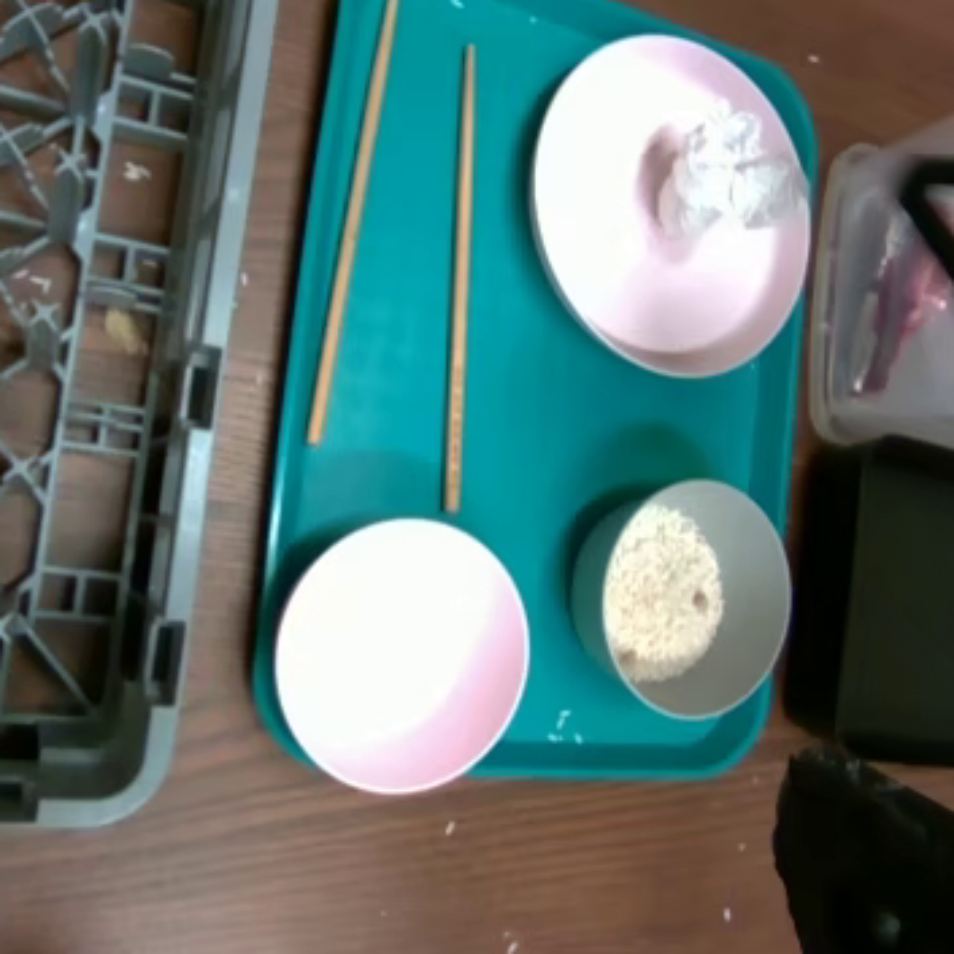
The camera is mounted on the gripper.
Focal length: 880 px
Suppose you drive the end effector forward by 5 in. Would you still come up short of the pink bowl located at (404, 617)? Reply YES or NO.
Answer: YES
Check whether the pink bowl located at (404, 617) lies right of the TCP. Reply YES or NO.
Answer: YES
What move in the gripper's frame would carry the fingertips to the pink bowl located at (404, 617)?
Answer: right by 0.8 in, down by 6.8 in, forward by 10.6 in
